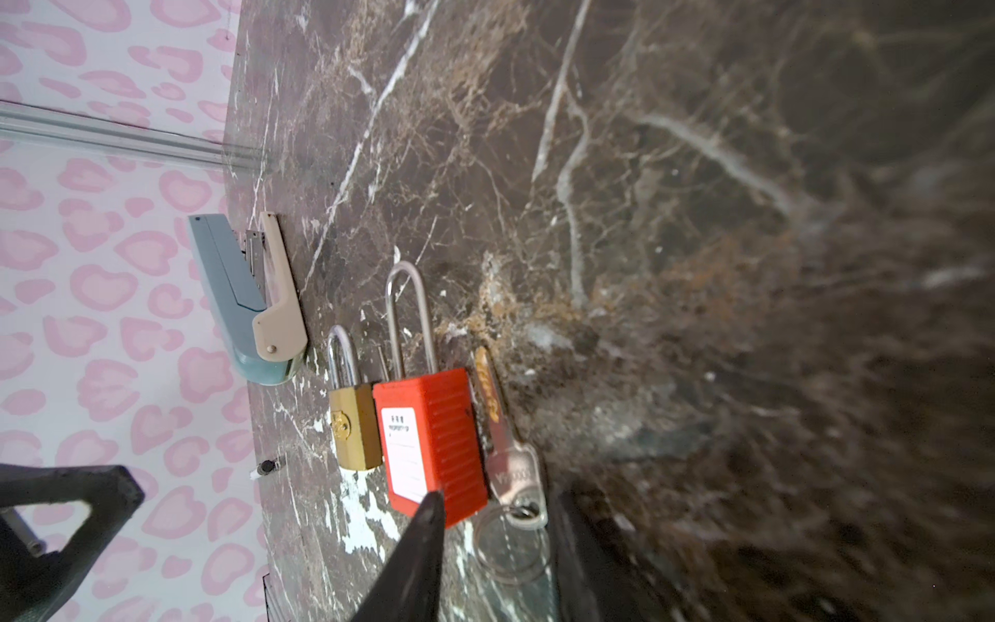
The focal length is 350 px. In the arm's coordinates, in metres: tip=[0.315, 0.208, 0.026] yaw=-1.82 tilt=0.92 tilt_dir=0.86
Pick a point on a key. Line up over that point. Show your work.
Key: at (513, 469)
Going straight down, the gripper lands at: (530, 488)
Gap right in the picture ≈ -0.008 m
Gap up in the picture ≈ 0.002 m
Picture right, in the arm's axes = (cos(yaw), sin(yaw)) = (cos(-1.82), sin(-1.82)) = (-0.247, -0.969)
Picture up, in the arm's axes = (-sin(yaw), cos(yaw)) = (0.969, -0.247)
Move = gap right × picture right + gap up × picture up = -0.008 × (-0.247, -0.969) + 0.002 × (0.969, -0.247) = (0.004, 0.007) m
Target = tip + move = (0.315, 0.208) + (0.004, 0.007) = (0.319, 0.215) m
Distance to move = √(0.004² + 0.007²) = 0.008 m
Already lined up (within 0.02 m)? 0.008 < 0.02, so yes
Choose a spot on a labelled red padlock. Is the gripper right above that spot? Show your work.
Labelled red padlock: at (423, 407)
Going straight down, the gripper lands at: (530, 488)
Gap right in the picture ≈ -0.029 m
Gap up in the picture ≈ 0.020 m
Picture right, in the arm's axes = (cos(yaw), sin(yaw)) = (cos(-1.82), sin(-1.82)) = (-0.247, -0.969)
Picture up, in the arm's axes = (-sin(yaw), cos(yaw)) = (0.969, -0.247)
Move = gap right × picture right + gap up × picture up = -0.029 × (-0.247, -0.969) + 0.020 × (0.969, -0.247) = (0.027, 0.023) m
Target = tip + move = (0.315, 0.208) + (0.027, 0.023) = (0.342, 0.231) m
Distance to move = √(0.027² + 0.023²) = 0.035 m
Lined up (within 0.02 m)? 0.035 ≥ 0.02, so no
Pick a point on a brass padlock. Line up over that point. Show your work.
Brass padlock: at (350, 400)
Going straight down, the gripper lands at: (530, 488)
Gap right in the picture ≈ -0.109 m
Gap up in the picture ≈ 0.001 m
Picture right, in the arm's axes = (cos(yaw), sin(yaw)) = (cos(-1.82), sin(-1.82)) = (-0.247, -0.969)
Picture up, in the arm's axes = (-sin(yaw), cos(yaw)) = (0.969, -0.247)
Move = gap right × picture right + gap up × picture up = -0.109 × (-0.247, -0.969) + 0.001 × (0.969, -0.247) = (0.028, 0.105) m
Target = tip + move = (0.315, 0.208) + (0.028, 0.105) = (0.343, 0.313) m
Distance to move = √(0.028² + 0.105²) = 0.109 m
Already lined up (within 0.02 m)? 0.109 ≥ 0.02, so no
